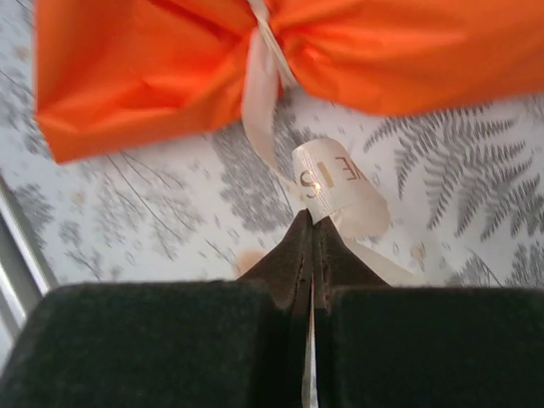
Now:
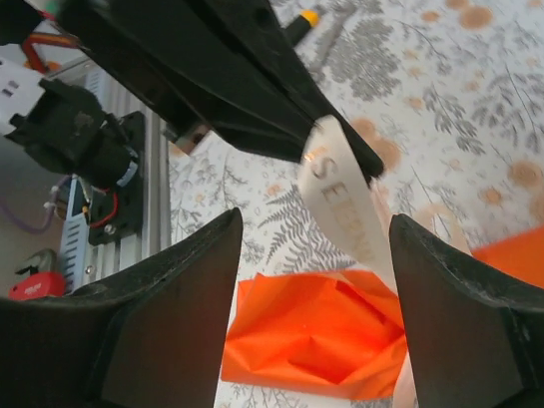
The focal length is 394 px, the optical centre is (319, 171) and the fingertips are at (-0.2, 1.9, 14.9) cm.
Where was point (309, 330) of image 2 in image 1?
[139, 74]
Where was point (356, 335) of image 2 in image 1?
[193, 60]
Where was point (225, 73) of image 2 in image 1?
out of view
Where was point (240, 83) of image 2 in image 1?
out of view
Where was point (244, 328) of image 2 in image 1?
[56, 88]
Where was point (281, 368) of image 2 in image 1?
[115, 115]
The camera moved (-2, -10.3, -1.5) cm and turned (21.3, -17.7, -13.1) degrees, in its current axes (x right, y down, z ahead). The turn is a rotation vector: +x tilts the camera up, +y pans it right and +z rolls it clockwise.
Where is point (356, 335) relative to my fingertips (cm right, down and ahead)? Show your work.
Same point in image 1: (193, 60)
Lens distortion: small
With the camera's turn undone = (193, 60) rotated by (-21.3, 17.7, 13.1) degrees = (331, 201)
Shift in y = 201 − 335 = -134 px
Pixels from centre = 201 − 171 = 30 px
Depth = (focal length × move down − pixels from centre × move ahead) ÷ shift = (394 × (-10.3) − 30 × (-1.5)) ÷ (-134) = (-4058.2 − (-45)) ÷ (-134) = -4013.2 ÷ (-134) = 29.9 cm
Right of the camera = (x − centre x) × depth ÷ focal length = (356 − 319) × 29.9 ÷ 394 = 2.8 cm
Down from the camera = (y − centre y) × depth ÷ focal length = (335 − 171) × 29.9 ÷ 394 = 12.4 cm
From the fingertips = (right, down, depth) − fingertips = (2.8, 12.4, 29.9) − (-0.2, 1.9, 14.9) = (3.0, 10.5, 15.0) cm
Would the fingertips close on that exact spot? no
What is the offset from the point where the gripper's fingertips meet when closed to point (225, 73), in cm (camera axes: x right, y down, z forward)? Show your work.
Same point in image 1: out of view, so can't triangulate
Depth ≈ 14.3 cm
Right of the camera = (x − centre x) × depth ÷ focal length = (225 − 319) × 14.3 ÷ 394 = -3.4 cm
Down from the camera = (y − centre y) × depth ÷ focal length = (73 − 171) × 14.3 ÷ 394 = -3.6 cm
From the fingertips = (right, down, depth) − fingertips = (-3.4, -3.6, 14.3) − (-0.2, 1.9, 14.9) = (-3.2, -5.5, -0.6) cm
Would the fingertips close on that exact spot? no
